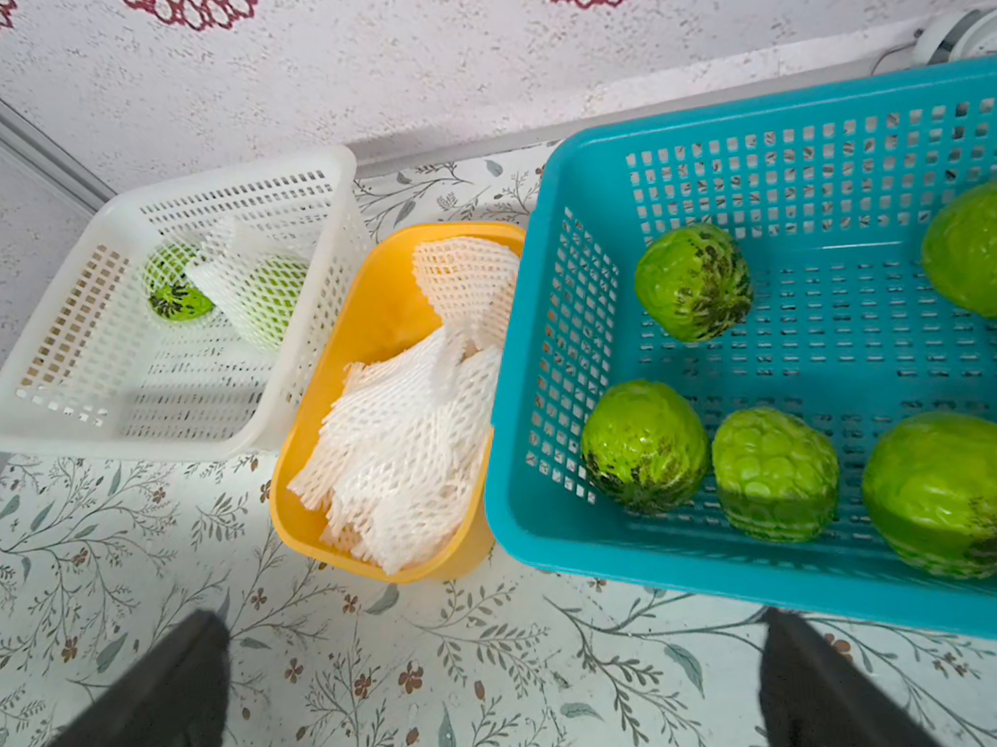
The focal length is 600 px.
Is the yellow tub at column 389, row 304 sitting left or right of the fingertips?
Left
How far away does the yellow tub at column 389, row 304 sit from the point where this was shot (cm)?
Approximately 51.2 centimetres
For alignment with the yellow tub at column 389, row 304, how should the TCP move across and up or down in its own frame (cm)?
Left by 9.4 centimetres, then down by 13.6 centimetres
